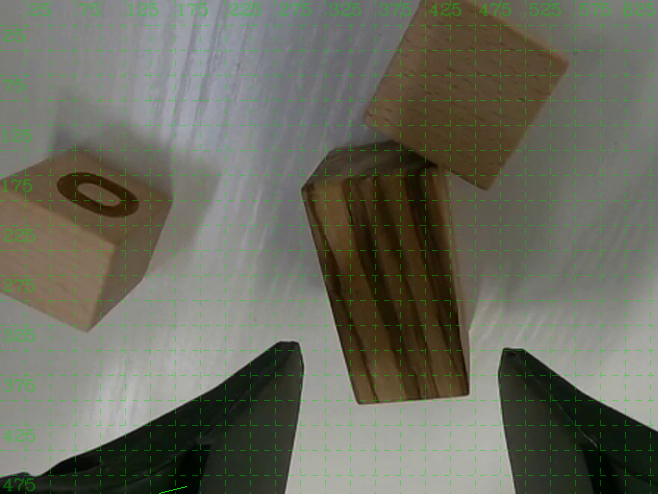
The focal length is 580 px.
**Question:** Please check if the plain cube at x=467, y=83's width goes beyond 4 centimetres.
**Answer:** no

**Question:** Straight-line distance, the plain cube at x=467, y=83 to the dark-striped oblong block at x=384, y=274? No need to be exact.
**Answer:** 4 centimetres

